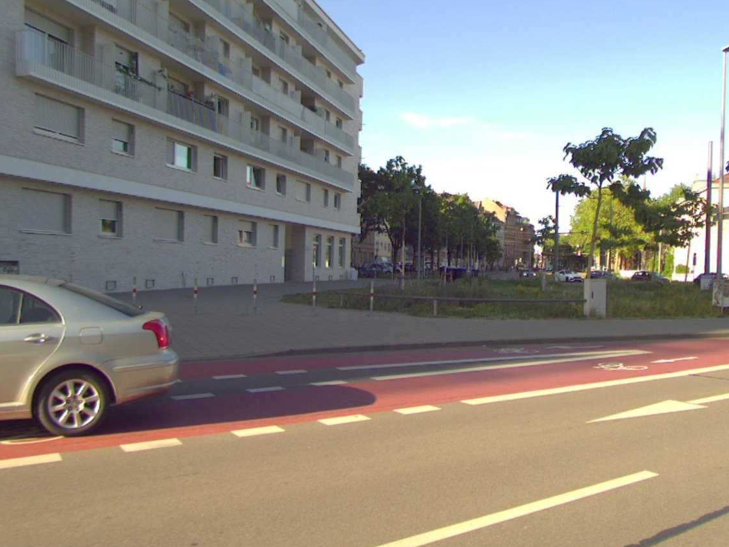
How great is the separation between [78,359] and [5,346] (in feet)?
2.03

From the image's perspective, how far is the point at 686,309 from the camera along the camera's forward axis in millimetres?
21118

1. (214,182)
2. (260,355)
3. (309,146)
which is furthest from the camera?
(309,146)

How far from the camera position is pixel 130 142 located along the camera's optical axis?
25.5 meters

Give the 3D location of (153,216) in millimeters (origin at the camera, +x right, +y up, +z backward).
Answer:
(-9114, 2369, -27571)

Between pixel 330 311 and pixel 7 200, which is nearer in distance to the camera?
pixel 330 311

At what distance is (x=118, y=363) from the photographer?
19.9ft

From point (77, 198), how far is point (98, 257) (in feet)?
7.66

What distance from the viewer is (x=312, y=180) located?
43.7 metres

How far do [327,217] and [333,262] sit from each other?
182 inches

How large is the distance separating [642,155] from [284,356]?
15033mm

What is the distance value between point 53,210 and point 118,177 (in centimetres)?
285

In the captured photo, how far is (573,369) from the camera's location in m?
10.3

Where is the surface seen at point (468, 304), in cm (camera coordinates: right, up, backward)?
(336, -98, -2080)

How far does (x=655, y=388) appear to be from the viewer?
8.59m

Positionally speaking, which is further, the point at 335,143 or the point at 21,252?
the point at 335,143

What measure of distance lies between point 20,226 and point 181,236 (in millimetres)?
9255

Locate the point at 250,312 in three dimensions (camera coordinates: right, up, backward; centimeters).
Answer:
(-310, -102, -1731)

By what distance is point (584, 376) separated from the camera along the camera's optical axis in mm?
9524

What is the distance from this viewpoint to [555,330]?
1548 centimetres

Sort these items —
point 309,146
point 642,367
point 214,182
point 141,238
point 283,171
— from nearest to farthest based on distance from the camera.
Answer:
point 642,367
point 141,238
point 214,182
point 283,171
point 309,146

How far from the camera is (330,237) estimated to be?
49.7 m
